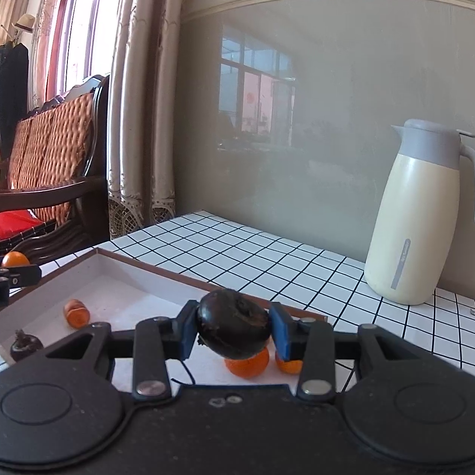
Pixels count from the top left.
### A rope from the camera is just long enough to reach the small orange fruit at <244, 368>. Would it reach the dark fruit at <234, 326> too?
yes

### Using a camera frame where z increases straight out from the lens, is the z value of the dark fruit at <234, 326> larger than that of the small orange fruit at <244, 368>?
no

